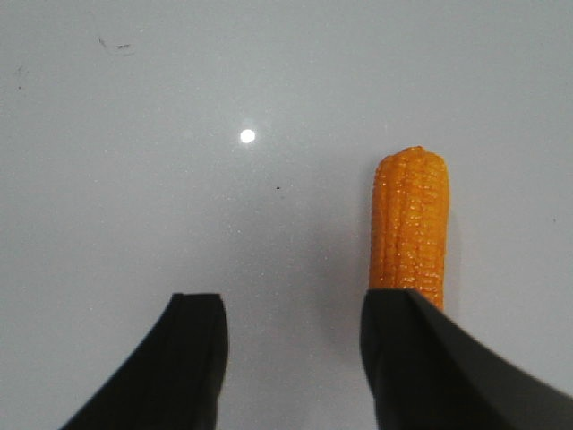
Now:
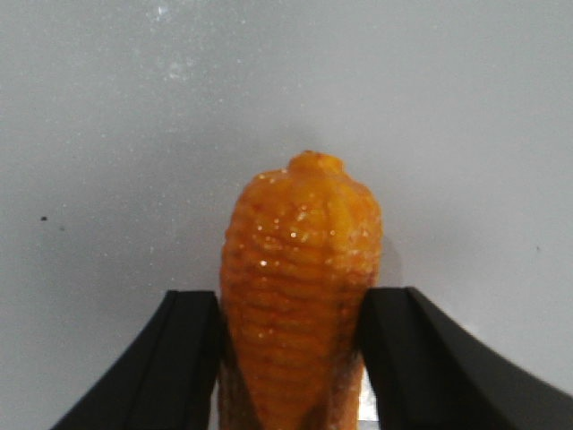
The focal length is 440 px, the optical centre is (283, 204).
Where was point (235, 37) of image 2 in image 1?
[387, 111]
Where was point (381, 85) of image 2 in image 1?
[463, 135]
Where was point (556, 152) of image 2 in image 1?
[561, 172]
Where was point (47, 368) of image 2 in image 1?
[274, 260]
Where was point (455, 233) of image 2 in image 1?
[506, 209]
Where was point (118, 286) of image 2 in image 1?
[317, 221]
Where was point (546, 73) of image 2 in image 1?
[552, 135]
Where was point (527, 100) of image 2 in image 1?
[543, 147]
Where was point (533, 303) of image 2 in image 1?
[554, 249]
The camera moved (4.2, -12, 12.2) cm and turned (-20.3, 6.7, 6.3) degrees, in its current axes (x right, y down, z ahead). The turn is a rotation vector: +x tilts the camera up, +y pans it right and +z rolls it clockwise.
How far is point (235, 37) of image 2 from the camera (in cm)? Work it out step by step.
Match in image 1: (387, 111)
Lens distortion: small
Without the rotation = (387, 111) rotated by (20.3, -6.7, -6.3) degrees = (324, -79)
Shift in y = -79 − 37 = -116 px
Pixels from centre = -79 − 204 = -283 px
Depth = (focal length × move down − pixels from centre × move ahead) / shift = (440 × (-12) − (-283) × 12.2) / (-116) = (-5280 − (-3452.6)) / (-116) = -1827.4 / (-116) = 15.8 cm
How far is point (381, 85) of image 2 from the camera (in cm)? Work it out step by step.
Match in image 1: (463, 135)
Lens distortion: small
Without the rotation = (463, 135) rotated by (20.3, -6.7, -6.3) degrees = (407, -54)
Shift in y = -54 − 85 = -139 px
Pixels from centre = -54 − 204 = -258 px
Depth = (focal length × move down − pixels from centre × move ahead) / shift = (440 × (-12) − (-258) × 12.2) / (-139) = (-5280 − (-3147.6)) / (-139) = -2132.4 / (-139) = 15.3 cm
